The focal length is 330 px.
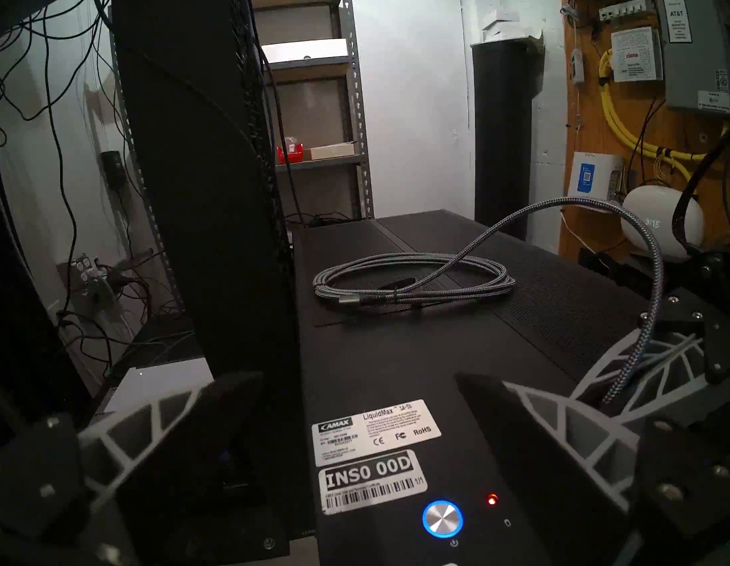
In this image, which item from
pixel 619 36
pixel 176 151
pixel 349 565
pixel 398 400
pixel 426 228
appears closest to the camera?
pixel 349 565

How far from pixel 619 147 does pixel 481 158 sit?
2.100 feet

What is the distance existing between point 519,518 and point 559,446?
0.092m

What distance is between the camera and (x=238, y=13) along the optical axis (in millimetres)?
424

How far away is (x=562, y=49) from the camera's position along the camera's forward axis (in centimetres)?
118.8

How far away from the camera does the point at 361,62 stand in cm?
147.3

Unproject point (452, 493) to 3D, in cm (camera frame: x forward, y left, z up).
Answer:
(14.1, -4.1, -9.8)

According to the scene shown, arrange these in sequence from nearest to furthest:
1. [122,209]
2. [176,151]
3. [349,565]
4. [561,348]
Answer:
[349,565]
[561,348]
[176,151]
[122,209]

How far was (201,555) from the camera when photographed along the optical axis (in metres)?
0.627

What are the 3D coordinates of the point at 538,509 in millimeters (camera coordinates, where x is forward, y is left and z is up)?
(69, -42, -54)

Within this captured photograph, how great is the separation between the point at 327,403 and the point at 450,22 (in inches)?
76.40

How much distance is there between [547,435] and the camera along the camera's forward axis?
6.9cm

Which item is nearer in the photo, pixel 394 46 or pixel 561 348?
pixel 561 348

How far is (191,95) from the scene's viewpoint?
332 mm

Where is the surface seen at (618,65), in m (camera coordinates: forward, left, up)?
(0.888, -0.844, 0.727)

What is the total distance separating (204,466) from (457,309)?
258mm

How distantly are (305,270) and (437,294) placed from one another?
7.76 inches

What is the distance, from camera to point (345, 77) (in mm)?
1471

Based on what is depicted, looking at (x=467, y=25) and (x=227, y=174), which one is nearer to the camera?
(x=227, y=174)

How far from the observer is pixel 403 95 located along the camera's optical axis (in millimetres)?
1563

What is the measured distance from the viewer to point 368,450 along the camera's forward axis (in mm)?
168

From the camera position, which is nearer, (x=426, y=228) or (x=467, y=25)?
(x=426, y=228)

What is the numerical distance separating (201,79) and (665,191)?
118.6 centimetres
